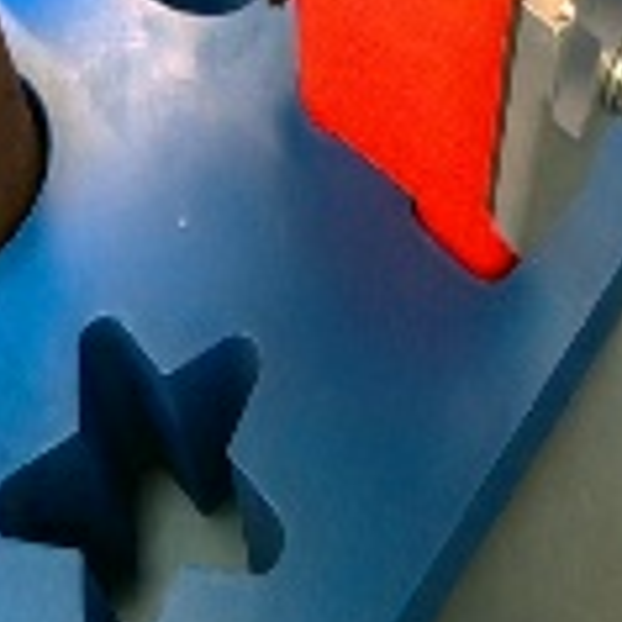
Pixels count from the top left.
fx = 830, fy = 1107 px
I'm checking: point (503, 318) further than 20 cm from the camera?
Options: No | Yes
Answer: No
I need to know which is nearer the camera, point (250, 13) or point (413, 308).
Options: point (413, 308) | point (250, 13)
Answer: point (413, 308)
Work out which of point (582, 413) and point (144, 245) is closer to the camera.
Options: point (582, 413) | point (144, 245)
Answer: point (144, 245)
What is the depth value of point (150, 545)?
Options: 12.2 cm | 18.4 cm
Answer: 18.4 cm
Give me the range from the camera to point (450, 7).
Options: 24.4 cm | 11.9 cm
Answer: 11.9 cm
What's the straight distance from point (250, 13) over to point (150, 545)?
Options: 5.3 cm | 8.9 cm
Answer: 8.9 cm
